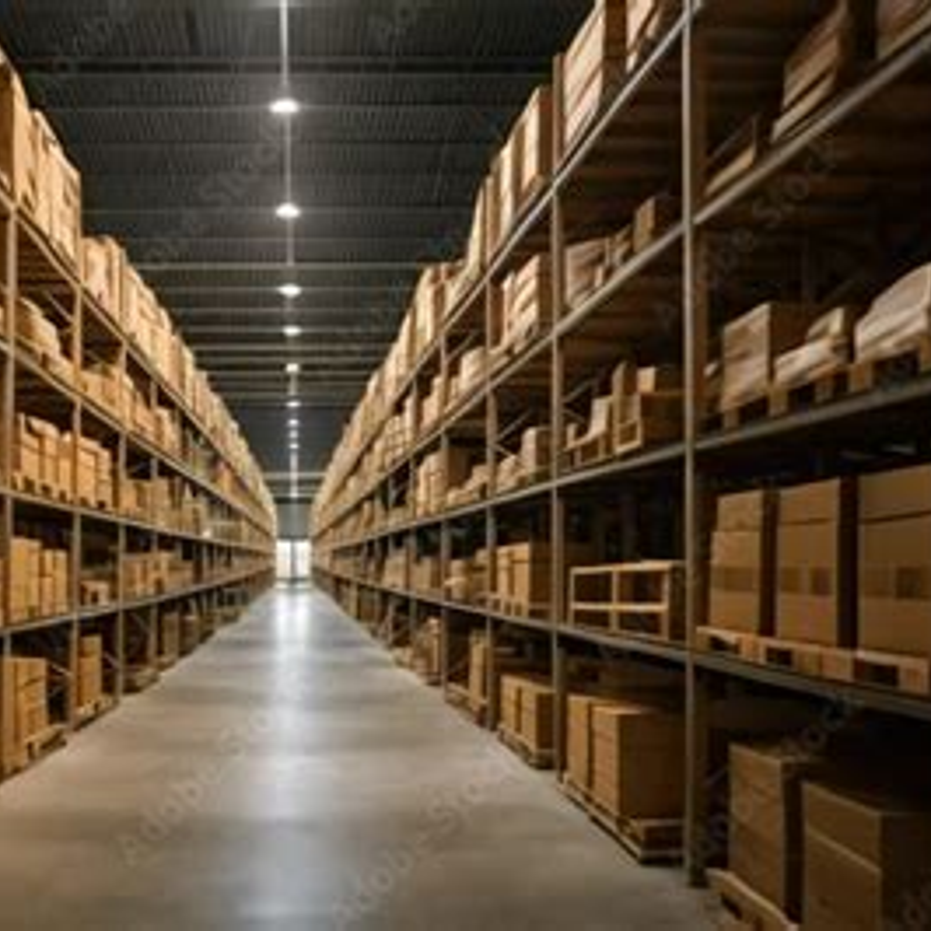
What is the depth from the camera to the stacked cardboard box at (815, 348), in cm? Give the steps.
Edge pixels: (774, 388), (851, 310)
Physical span across the line of sight ≈ 38.7 cm
Span in the image = √((851 − 774)² + (388 − 310)²) = 110 px
Focal length ≈ 1210 px
Depth = focal length × physical span ÷ span in the image = 1210 × 38.7 ÷ 110 = 425.7 cm
